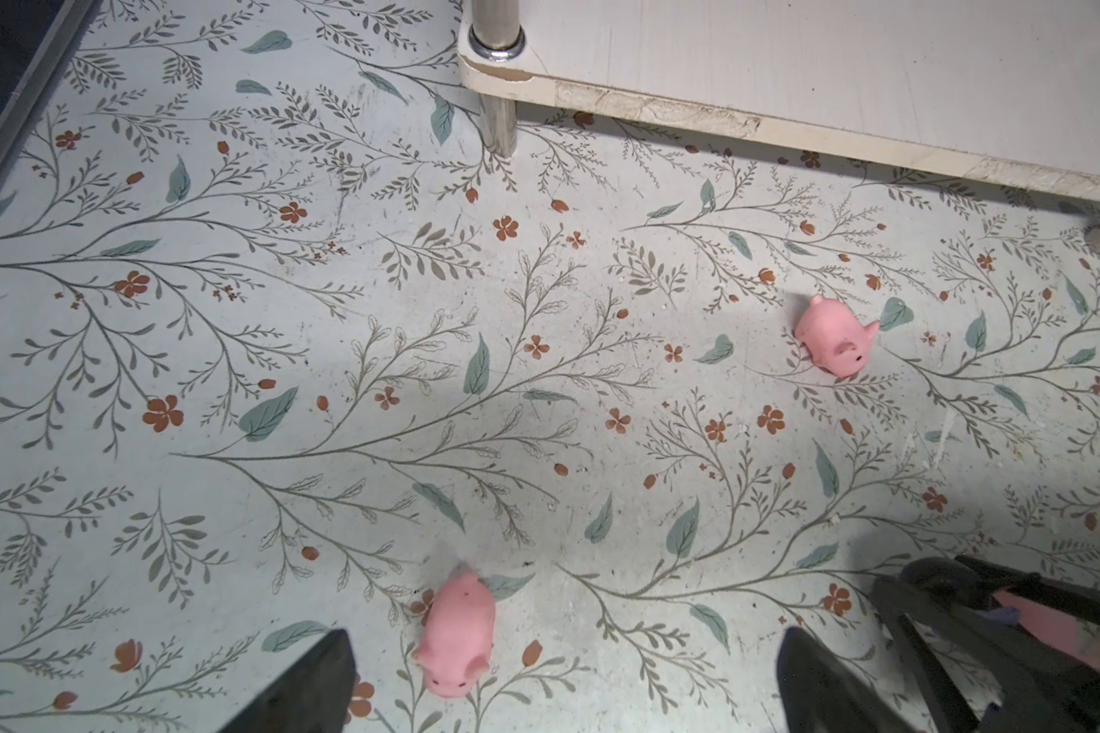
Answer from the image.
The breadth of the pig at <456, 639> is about 3.1 centimeters.
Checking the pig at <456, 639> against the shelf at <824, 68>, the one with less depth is the pig.
